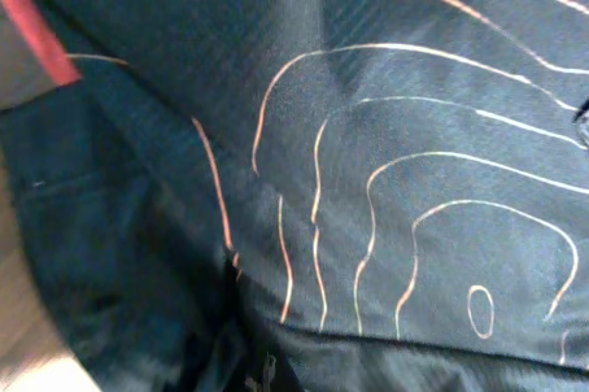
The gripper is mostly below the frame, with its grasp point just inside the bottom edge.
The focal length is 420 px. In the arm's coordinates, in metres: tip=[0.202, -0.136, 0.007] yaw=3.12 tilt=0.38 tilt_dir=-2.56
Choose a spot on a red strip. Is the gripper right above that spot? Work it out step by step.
Red strip: at (36, 33)
Going straight down, the gripper lands at: (239, 351)
Offset right in the picture ~ -0.041 m
Offset up in the picture ~ 0.075 m
Picture right, in the arm's axes = (cos(yaw), sin(yaw)) = (cos(3.12), sin(3.12)) = (-1.000, 0.022)
Picture up, in the arm's axes = (-sin(yaw), cos(yaw)) = (-0.022, -1.000)
Move = offset right * picture right + offset up * picture up = -0.041 * (-1.000, 0.022) + 0.075 * (-0.022, -1.000) = (0.039, -0.076) m
Goal = tip + move = (0.202, -0.136) + (0.039, -0.076) = (0.241, -0.212) m
Length of the move = sqrt(0.039**2 + (-0.076)**2) = 0.085 m
Lined up (within 0.02 m)? 0.085 >= 0.02, so no
